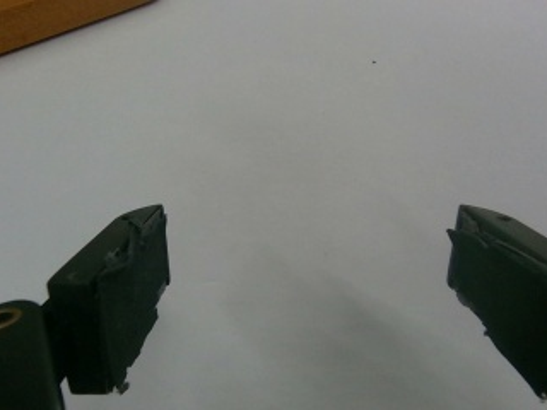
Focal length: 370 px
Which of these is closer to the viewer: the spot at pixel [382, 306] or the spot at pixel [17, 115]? The spot at pixel [382, 306].
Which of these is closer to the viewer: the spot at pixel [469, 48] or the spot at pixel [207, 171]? The spot at pixel [207, 171].
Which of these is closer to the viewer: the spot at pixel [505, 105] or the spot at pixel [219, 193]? The spot at pixel [219, 193].
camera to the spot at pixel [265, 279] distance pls 13.5 cm.
